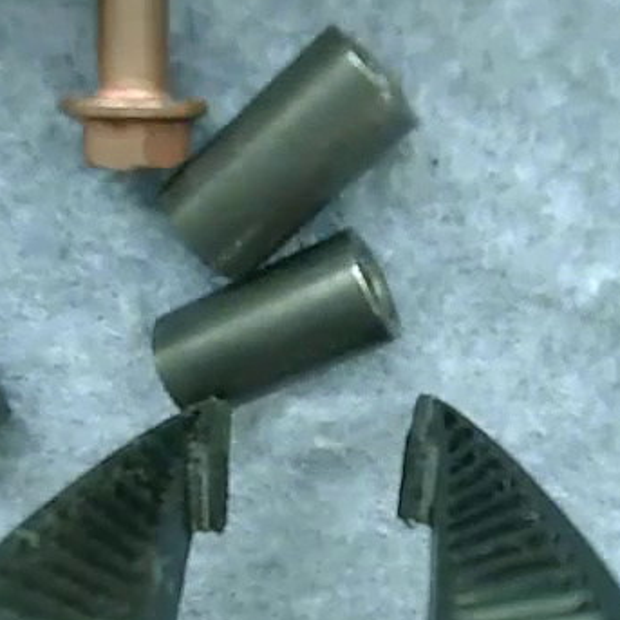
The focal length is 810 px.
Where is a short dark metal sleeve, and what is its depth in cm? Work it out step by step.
Position in the image: (333, 111)
Endpoints: (191, 249), (380, 67)
Size in pixels = √((380 − 191)² + (249 − 67)²) = 262 px
Real size ≈ 3.5 cm
Distance = focal length × real size ÷ size in pixels = 810 × 3.5 ÷ 262 = 10.8 cm
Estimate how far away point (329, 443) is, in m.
0.137
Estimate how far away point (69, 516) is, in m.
0.097
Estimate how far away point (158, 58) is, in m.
0.109
